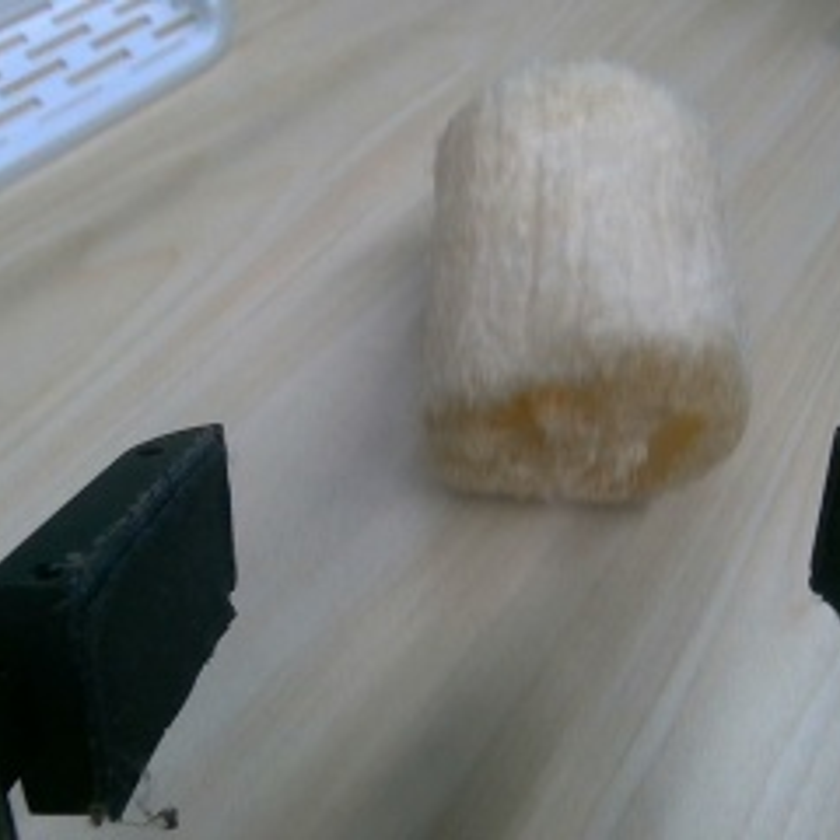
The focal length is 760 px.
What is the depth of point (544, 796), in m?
0.137
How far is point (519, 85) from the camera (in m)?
0.151
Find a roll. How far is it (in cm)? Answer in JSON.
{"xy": [582, 278], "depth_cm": 12.1}
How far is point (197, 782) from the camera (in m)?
0.132
